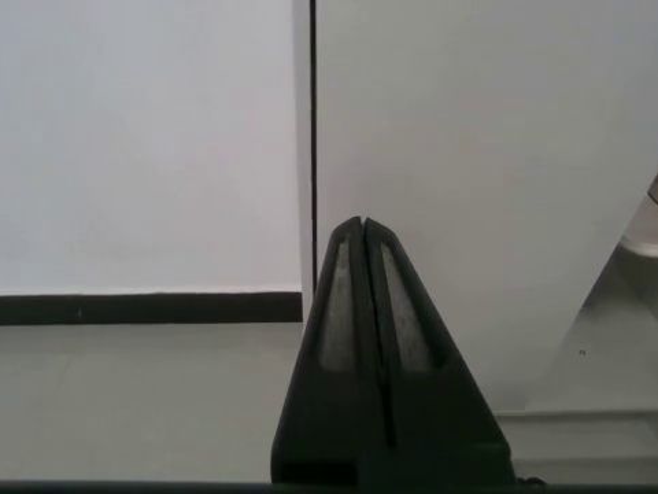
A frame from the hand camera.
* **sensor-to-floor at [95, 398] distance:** 66.4 cm
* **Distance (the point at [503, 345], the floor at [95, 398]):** 58.7 cm
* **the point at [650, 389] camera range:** 53.9 cm
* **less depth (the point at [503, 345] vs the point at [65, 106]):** The point at [503, 345]
